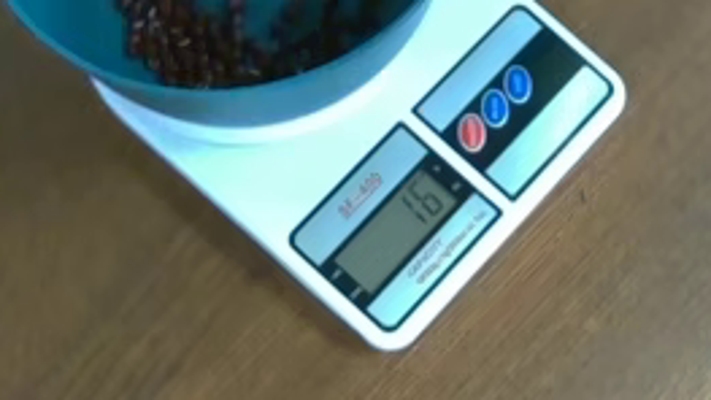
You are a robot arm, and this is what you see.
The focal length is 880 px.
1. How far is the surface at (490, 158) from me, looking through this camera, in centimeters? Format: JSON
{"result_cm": 36}
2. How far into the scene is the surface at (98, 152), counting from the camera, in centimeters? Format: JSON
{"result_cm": 39}
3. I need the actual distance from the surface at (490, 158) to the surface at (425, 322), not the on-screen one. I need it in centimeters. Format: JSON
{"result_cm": 7}
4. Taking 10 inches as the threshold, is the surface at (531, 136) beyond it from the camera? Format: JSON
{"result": true}
